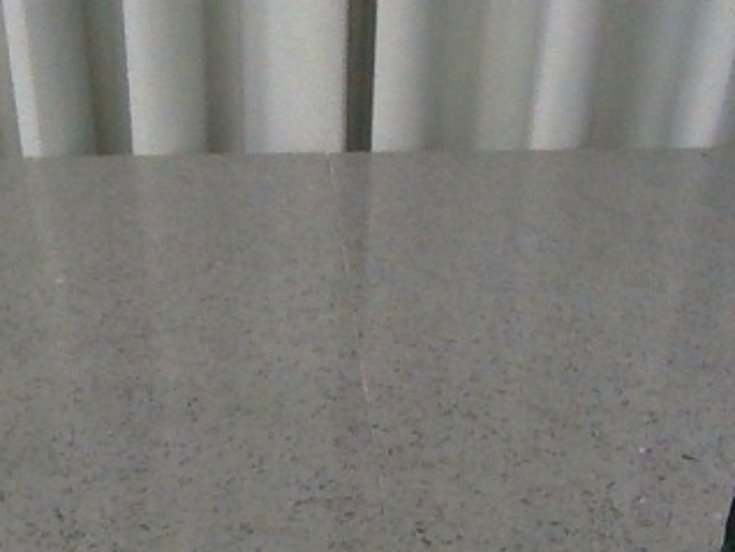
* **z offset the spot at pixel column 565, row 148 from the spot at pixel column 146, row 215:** 15.4 cm
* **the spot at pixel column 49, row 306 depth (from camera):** 46.1 cm
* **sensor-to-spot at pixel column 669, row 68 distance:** 72.2 cm
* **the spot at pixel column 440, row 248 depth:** 54.5 cm
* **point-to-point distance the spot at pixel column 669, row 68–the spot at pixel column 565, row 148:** 9.5 cm
